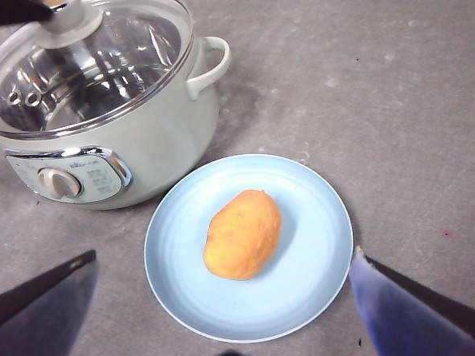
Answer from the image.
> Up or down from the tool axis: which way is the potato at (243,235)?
To aim directly at the potato at (243,235), the end effector must shift, in its own frame, down.
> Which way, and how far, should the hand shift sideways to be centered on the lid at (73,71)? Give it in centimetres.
For the lid at (73,71): 19.6 cm to the left.
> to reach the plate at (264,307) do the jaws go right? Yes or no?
yes
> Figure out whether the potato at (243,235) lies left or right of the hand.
Going by the photo, right.
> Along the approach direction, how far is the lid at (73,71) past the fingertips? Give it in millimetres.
About 377 mm.
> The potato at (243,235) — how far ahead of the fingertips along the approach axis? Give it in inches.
Roughly 6.2 in ahead of the tips.
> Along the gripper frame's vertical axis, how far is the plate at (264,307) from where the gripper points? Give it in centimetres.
The TCP, moving up or down in the end effector's frame to center on the plate at (264,307), needs to go 14.3 cm down.
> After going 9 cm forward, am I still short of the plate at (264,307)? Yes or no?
yes
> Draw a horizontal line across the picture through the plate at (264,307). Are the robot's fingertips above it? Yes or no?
Yes.
